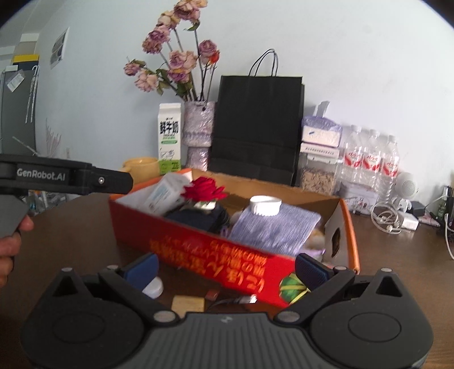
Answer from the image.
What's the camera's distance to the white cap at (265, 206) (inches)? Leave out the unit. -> 10.5
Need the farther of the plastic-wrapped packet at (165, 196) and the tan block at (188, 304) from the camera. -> plastic-wrapped packet
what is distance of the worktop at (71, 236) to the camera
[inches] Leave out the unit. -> 11.6
